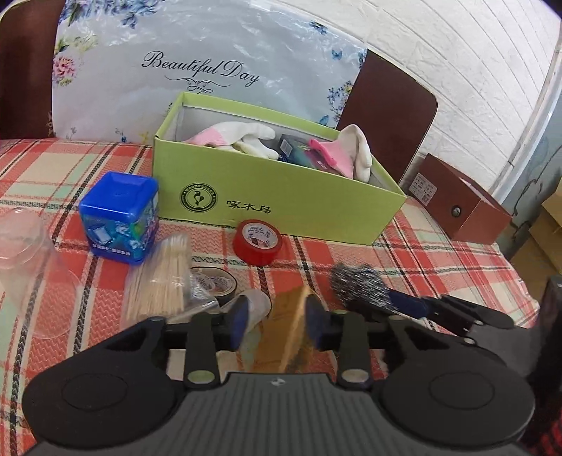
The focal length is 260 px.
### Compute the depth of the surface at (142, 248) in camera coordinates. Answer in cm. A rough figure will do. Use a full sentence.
The depth of the surface at (142, 248) is 19 centimetres.

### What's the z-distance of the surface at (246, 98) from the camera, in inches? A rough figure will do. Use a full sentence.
The distance between the lens and the surface at (246, 98) is 14 inches.

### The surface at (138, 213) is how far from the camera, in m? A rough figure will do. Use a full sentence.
The surface at (138, 213) lies at roughly 0.17 metres from the camera.

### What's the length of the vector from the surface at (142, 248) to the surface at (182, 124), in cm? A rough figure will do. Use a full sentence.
Going straight from the surface at (142, 248) to the surface at (182, 124) covers 21 centimetres.

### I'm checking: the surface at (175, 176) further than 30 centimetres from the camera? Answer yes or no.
No.

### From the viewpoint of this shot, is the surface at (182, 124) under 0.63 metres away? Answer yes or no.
Yes.

